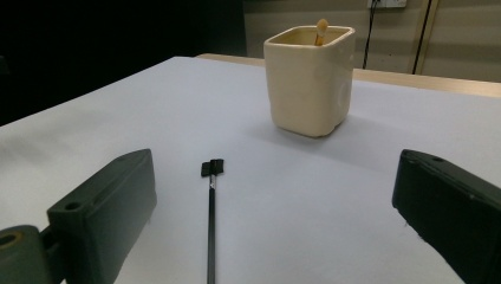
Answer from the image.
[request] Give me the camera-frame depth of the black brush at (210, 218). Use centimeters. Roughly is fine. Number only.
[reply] 23
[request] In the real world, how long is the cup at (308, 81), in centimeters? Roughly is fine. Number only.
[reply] 14
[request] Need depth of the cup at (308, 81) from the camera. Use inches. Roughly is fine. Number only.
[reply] 10
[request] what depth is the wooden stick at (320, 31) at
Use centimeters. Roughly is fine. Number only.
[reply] 23
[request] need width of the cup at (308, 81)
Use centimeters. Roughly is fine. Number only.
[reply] 9
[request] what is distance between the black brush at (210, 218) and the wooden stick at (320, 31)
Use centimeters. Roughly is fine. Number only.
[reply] 19
